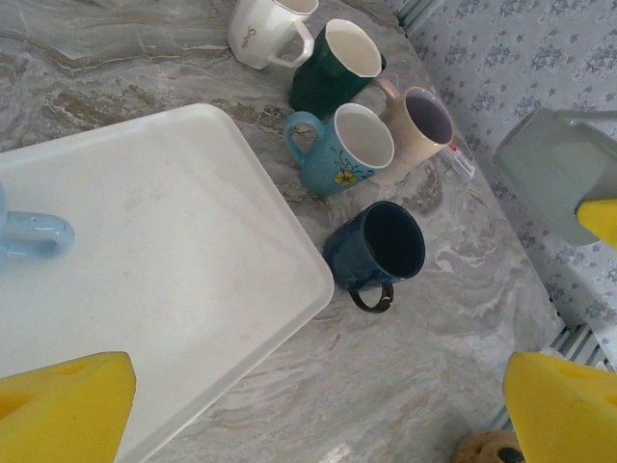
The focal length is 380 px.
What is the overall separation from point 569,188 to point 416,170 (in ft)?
1.105

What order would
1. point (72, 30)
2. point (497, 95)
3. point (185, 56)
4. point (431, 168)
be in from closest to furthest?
1. point (72, 30)
2. point (185, 56)
3. point (431, 168)
4. point (497, 95)

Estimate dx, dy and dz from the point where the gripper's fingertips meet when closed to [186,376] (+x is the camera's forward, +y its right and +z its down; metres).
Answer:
(0.238, -0.113, 0.092)

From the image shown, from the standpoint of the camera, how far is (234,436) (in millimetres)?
337

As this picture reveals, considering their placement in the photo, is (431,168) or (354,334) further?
(431,168)

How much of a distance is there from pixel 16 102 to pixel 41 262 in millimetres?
154

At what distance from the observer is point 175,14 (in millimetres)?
470

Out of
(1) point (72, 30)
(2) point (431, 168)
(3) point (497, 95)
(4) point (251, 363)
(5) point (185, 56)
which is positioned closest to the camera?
(4) point (251, 363)

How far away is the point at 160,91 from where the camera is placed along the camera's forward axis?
0.421 meters

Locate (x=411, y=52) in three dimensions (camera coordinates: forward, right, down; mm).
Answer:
(746, 194, -356)

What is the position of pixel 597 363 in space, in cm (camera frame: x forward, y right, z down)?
(70.4, 53.4, 24.6)

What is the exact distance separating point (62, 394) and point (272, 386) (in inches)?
12.78

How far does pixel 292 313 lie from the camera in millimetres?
407

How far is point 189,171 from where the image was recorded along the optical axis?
40.2 centimetres

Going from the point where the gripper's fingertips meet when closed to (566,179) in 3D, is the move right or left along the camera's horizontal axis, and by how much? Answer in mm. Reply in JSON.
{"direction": "right", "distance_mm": 192}

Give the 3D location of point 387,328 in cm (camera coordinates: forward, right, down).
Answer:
(47.0, 9.2, 12.0)

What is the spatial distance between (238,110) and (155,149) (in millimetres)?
123

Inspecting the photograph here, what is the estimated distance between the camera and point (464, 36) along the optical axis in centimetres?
75.8

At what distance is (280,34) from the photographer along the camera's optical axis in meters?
0.438

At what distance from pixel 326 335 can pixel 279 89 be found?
33.1cm

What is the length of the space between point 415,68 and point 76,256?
2.180 ft

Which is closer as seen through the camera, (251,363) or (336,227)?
(251,363)

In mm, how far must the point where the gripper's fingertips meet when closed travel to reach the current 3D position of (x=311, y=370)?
325

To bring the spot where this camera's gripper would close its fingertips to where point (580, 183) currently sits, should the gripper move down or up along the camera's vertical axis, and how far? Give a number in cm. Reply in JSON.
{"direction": "up", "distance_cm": 7.1}

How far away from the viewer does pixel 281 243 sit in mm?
430

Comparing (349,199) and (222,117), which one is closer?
(222,117)

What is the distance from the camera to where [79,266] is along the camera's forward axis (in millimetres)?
318
